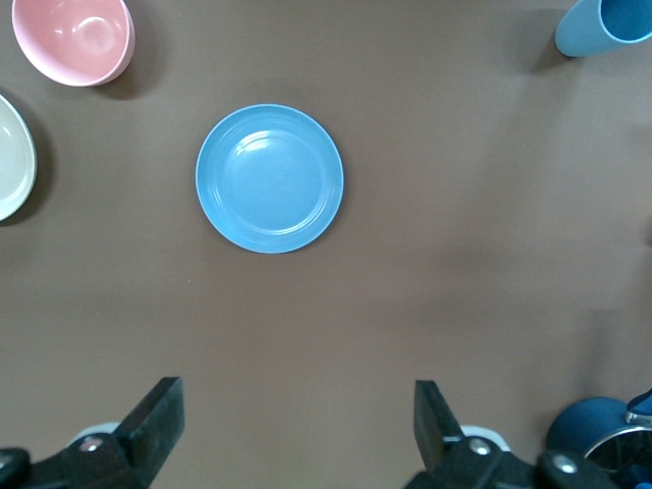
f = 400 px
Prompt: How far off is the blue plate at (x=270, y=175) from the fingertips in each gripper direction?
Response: Looks like 0.07 m to the left, 0.11 m up and 0.40 m forward.

